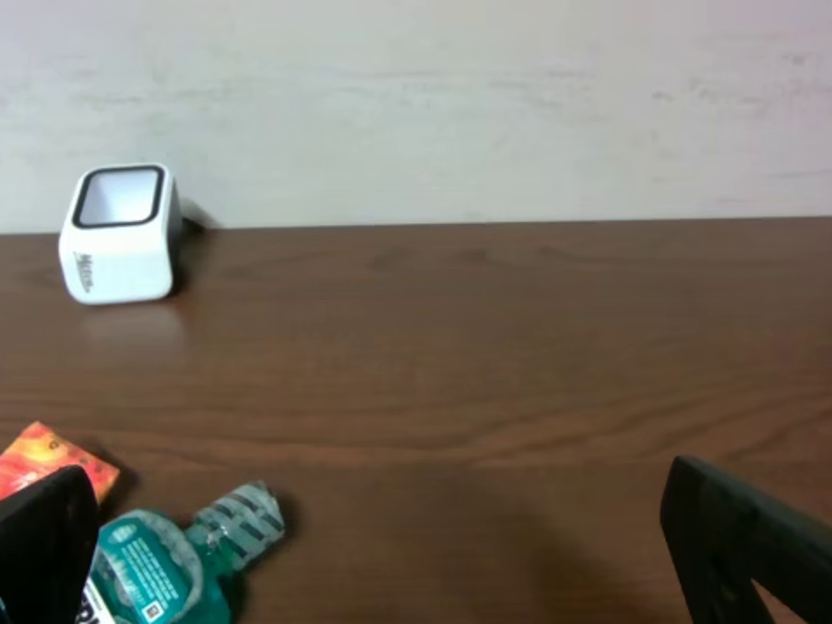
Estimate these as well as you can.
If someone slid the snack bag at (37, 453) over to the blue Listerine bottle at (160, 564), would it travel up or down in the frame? Down
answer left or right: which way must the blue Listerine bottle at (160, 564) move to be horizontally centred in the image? Right
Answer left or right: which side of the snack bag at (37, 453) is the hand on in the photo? Right
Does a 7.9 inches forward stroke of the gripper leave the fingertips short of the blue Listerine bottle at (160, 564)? No
